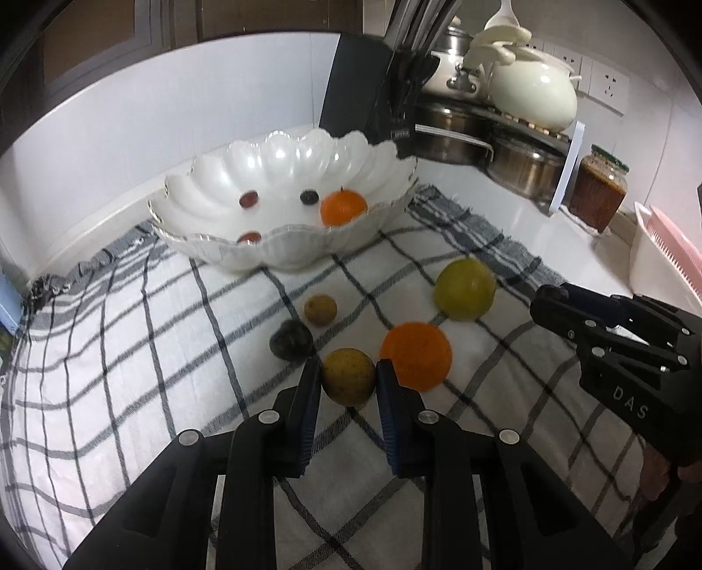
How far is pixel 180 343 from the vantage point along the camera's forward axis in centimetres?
18.4

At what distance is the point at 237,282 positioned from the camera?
22.9 cm

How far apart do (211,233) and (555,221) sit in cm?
49.2

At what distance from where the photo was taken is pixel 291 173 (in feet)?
1.134

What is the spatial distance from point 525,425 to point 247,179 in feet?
1.332

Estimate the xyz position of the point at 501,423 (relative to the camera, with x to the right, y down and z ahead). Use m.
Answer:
(0.101, 0.083, 0.142)

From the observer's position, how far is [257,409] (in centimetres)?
15.4

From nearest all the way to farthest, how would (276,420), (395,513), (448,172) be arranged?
(276,420)
(395,513)
(448,172)

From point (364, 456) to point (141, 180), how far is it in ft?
1.439

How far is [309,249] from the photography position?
18.9 cm

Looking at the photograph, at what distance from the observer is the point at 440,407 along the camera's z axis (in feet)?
0.507

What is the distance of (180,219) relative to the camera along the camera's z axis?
0.241 m

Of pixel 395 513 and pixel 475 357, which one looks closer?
pixel 395 513

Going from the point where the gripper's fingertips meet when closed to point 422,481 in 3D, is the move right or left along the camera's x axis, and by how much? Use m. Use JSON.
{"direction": "right", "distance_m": 0.043}

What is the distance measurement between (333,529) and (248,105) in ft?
1.672

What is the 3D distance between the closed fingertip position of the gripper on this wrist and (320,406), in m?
0.045

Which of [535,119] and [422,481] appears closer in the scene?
[422,481]

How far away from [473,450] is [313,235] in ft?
0.488

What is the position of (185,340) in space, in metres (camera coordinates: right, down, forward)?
(-0.130, 0.034, 0.187)

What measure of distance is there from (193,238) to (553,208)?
458mm

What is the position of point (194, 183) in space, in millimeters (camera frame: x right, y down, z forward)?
(-194, -145, 278)

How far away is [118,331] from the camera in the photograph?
18.8 cm

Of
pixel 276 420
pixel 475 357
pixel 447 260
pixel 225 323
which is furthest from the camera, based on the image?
pixel 447 260

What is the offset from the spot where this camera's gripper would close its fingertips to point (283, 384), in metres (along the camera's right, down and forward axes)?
(-0.042, 0.022, 0.036)

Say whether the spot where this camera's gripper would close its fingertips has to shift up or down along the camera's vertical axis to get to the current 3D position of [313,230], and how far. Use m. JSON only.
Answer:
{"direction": "up", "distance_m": 0.077}

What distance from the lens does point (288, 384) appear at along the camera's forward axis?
166mm

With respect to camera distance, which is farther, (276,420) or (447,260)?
(447,260)
